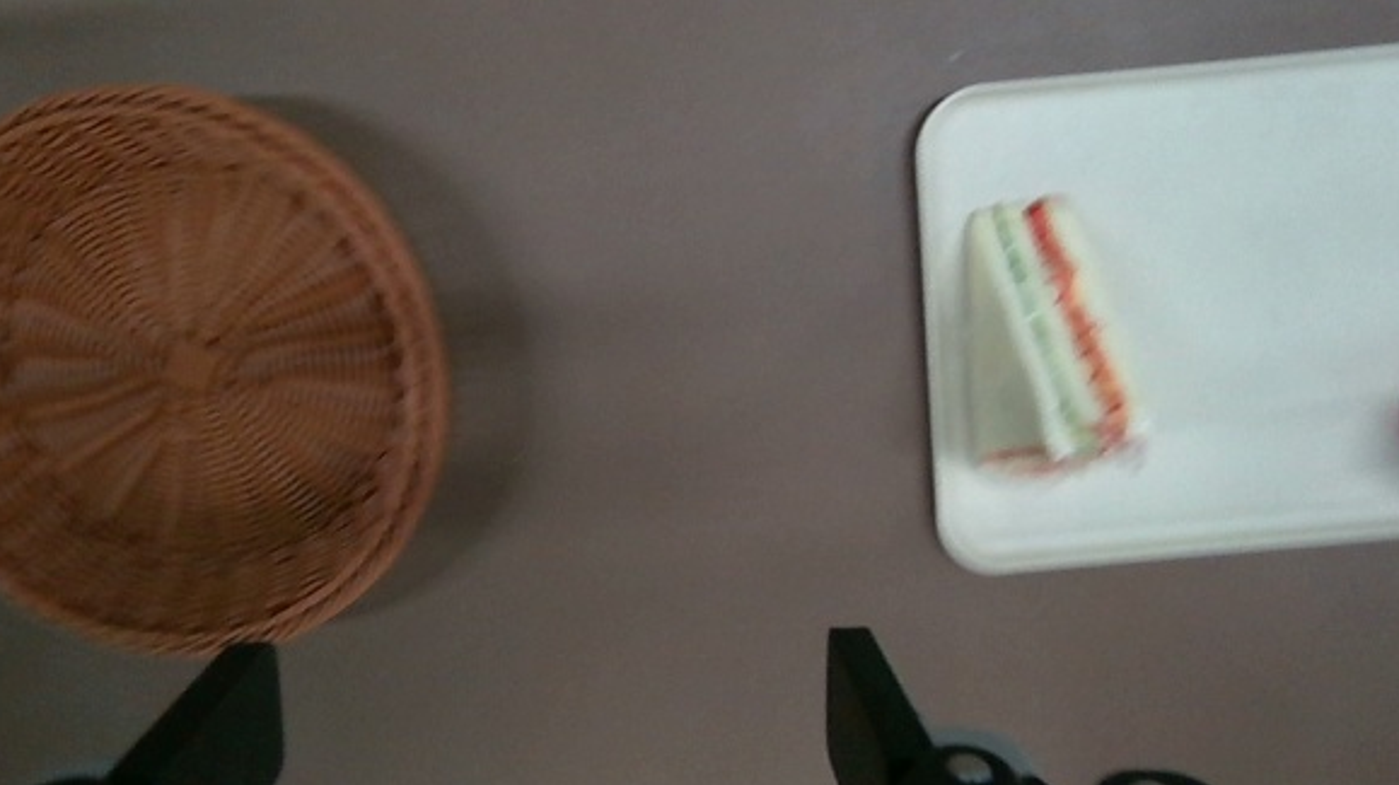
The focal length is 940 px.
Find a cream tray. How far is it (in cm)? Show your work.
Position in the image: (1264, 150)
Opposite edges: (1176, 68), (1219, 554)
Span in the image = √((1219 - 1176)² + (554 - 68)²) = 488 px
Real span ≈ 27.1 cm
Distance from the camera = focal length × real span / span in the image = 940 × 27.1 / 488 = 52.2 cm
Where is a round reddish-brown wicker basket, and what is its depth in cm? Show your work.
Position in the image: (165, 368)
Opposite edges: (181, 88), (181, 650)
Span in the image = 650 - 88 = 562 px
Real span ≈ 28.9 cm
Distance from the camera = focal length × real span / span in the image = 940 × 28.9 / 562 = 48.3 cm
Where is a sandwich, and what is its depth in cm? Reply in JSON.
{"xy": [1049, 336], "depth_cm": 47.5}
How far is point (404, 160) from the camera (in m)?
0.507
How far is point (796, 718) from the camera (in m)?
0.547
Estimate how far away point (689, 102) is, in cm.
50.0
